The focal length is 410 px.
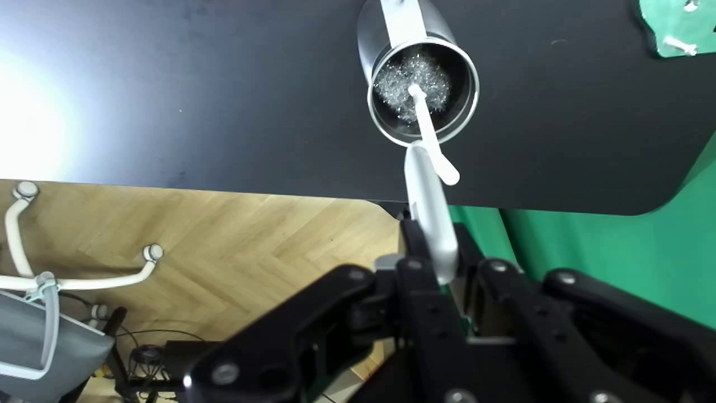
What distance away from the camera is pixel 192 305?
1.873m

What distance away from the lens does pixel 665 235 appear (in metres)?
0.650

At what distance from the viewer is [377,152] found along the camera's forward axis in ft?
1.959

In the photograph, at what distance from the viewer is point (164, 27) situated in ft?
1.624

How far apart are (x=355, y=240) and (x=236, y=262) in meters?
0.510

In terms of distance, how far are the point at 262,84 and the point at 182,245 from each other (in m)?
1.312

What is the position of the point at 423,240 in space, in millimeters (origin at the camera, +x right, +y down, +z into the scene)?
(23, 14, 149)

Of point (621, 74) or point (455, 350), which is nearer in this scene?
point (455, 350)

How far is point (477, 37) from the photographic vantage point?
50.8 centimetres

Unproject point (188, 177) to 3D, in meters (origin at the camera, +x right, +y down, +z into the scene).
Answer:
(-0.258, -0.040, 0.616)

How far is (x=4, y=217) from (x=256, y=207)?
0.937 m

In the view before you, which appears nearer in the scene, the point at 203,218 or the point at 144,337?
the point at 203,218

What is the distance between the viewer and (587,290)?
11.5cm

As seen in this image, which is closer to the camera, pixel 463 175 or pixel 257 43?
pixel 257 43

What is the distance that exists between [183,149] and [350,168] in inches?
9.52

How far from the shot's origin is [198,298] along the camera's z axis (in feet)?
6.049

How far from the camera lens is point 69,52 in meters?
0.511

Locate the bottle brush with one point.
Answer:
[428,126]
